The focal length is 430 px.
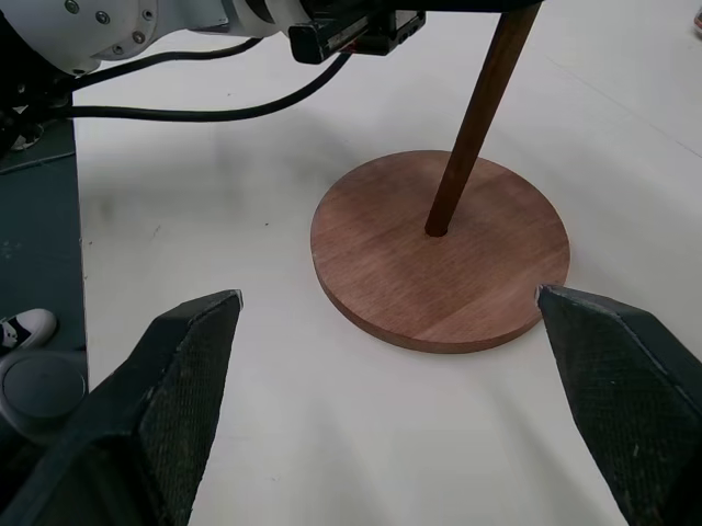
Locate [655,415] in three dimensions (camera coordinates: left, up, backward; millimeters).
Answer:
(-47, -23, -64)

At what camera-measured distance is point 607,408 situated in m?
0.07

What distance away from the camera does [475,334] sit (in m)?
0.20

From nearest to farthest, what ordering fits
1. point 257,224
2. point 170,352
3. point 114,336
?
point 170,352 → point 114,336 → point 257,224

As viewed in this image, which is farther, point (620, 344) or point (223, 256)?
point (223, 256)

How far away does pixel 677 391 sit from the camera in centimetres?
6.0

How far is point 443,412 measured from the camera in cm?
19.0

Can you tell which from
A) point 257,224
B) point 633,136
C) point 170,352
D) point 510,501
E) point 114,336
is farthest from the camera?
point 633,136

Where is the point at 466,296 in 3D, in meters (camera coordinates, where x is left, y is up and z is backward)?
(-0.060, -0.016, -0.212)

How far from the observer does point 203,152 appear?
31.1cm

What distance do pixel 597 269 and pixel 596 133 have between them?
13.2cm

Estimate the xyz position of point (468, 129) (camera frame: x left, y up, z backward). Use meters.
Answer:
(-0.054, 0.059, -0.187)

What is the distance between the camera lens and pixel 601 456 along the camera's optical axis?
3.01 inches

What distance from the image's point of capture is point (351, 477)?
0.18 m

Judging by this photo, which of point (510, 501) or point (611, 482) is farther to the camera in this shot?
point (510, 501)

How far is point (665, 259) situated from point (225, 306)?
0.26 metres

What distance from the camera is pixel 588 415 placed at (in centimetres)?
8.1

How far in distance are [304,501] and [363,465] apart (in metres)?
0.03

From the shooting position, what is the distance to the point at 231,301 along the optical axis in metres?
0.10

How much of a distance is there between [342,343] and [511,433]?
0.280 ft

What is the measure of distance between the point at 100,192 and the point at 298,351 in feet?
0.62

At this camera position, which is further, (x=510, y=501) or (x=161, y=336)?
(x=510, y=501)

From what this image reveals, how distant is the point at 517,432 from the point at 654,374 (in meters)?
0.14
